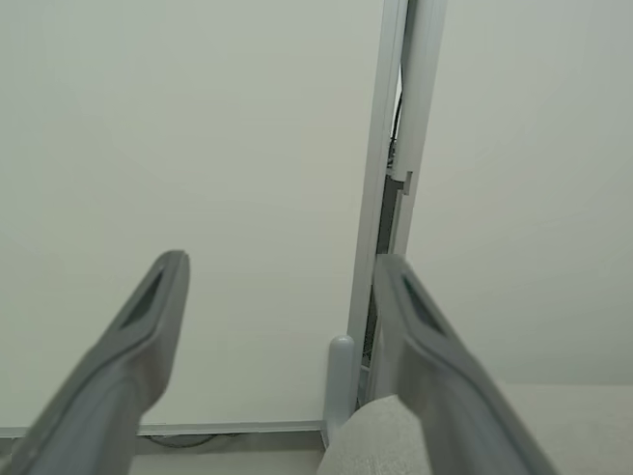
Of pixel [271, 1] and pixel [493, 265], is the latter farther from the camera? Yes.
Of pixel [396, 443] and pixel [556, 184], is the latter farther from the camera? Yes.
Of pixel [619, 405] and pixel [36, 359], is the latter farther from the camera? Yes.
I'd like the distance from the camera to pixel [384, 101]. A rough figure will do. 0.64m.
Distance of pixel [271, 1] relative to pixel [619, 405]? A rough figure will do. 0.57m.
